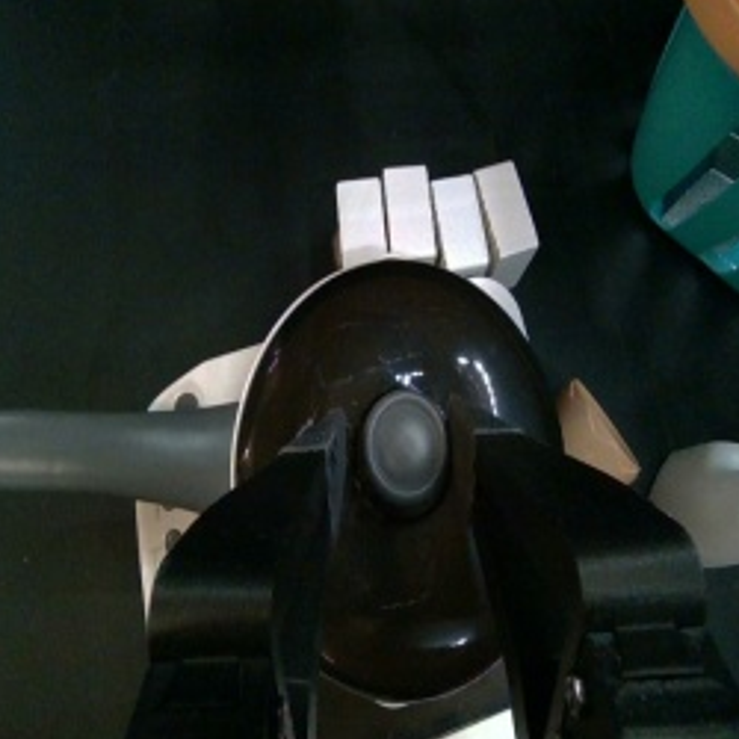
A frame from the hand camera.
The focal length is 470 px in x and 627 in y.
<question>Can you see whether point (696, 672) or point (305, 353) is farther from the camera?</question>
<answer>It would be point (305, 353).</answer>
<question>Is point (444, 642) less than 200 millimeters out from the lens?</question>
<answer>yes</answer>
<question>What's the z-distance of point (181, 672) from the camera? In millimetres, please.</question>
<answer>Roughly 70 millimeters.</answer>
<question>I want to know how far point (172, 580) is from the camera. In millimetres, please.</question>
<answer>Maybe 72 millimeters.</answer>
<question>i need the depth for point (477, 663)
In millimetres, please.</question>
<answer>Somewhere near 133 millimeters.</answer>
<question>Please report the distance between the lens and point (696, 604). In millimetres, please.</question>
<answer>Close to 70 millimeters.</answer>
